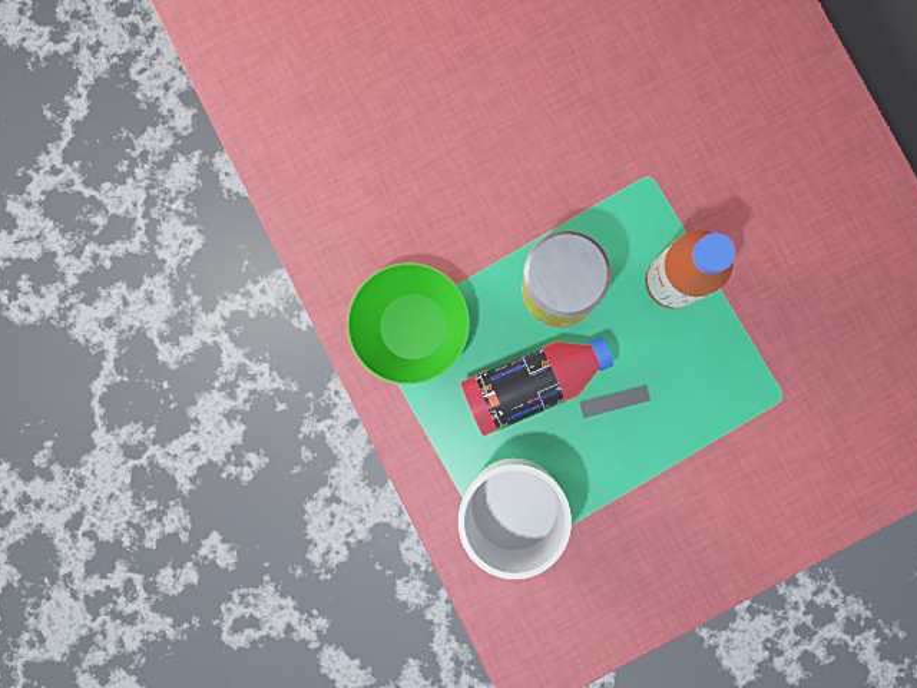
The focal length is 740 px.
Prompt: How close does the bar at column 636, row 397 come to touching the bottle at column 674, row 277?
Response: 79 millimetres

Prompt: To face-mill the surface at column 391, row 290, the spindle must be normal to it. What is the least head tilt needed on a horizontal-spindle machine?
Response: 40 deg

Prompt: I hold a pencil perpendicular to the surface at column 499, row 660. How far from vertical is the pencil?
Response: 0 deg

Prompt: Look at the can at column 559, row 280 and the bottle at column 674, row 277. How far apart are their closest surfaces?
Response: 48 millimetres

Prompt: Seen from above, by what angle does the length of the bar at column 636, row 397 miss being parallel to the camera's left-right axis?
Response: 15 deg

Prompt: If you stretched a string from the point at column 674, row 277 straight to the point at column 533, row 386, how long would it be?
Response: 158 millimetres

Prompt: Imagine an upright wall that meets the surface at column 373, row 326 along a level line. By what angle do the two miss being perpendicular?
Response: 49 deg

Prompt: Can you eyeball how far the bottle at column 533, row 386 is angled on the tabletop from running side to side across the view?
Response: 23 deg

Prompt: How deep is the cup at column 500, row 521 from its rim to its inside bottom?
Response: 82 millimetres

